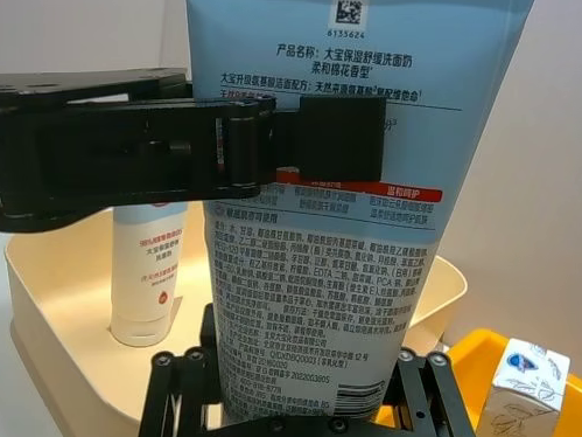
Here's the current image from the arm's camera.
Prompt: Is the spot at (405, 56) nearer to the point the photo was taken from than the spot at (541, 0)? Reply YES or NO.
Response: YES

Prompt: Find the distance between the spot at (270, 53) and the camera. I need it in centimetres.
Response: about 7.9cm

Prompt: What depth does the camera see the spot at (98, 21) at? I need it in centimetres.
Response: about 67.0cm

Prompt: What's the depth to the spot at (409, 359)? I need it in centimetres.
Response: about 14.6cm

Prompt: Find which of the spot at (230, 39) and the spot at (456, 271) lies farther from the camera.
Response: the spot at (456, 271)

